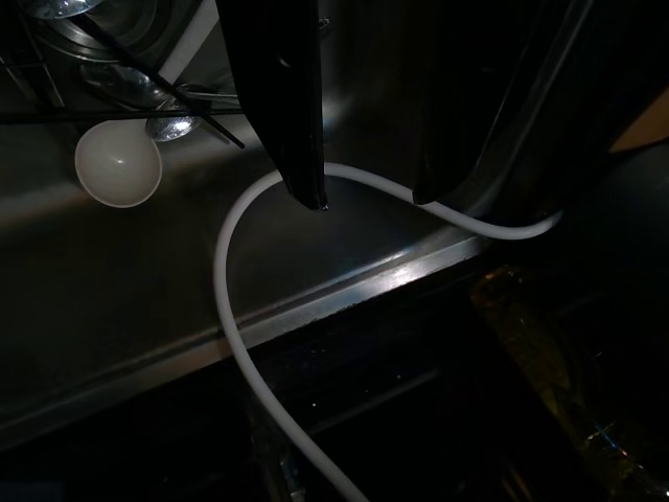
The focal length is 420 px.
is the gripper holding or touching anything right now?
maybe the white cord, hard to tell

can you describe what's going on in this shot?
it's a dim view of a metal surface with a raised edge, and a long white cord or hose curves across it. two dark gripper fingers reach in from the top. some spoons and other shiny metal items sit in the upper left, and the lower right is mostly dark.

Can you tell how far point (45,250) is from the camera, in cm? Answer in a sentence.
Along the camera's viewing axis, point (45,250) is 36.6 centimeters out.

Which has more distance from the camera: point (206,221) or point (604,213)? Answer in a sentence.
When point (604,213) and point (206,221) are compared by camera distance, the farther is point (206,221).

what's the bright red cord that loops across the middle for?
the cord is white, not red, and its use isn't clear

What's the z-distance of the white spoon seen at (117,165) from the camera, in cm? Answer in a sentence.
The z-distance from the camera to the white spoon seen at (117,165) is 36.6 centimeters.

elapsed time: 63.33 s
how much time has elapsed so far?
63.33 s

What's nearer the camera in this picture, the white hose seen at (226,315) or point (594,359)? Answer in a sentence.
From the camera's viewpoint, the closer of the white hose seen at (226,315) and point (594,359) is the white hose seen at (226,315).

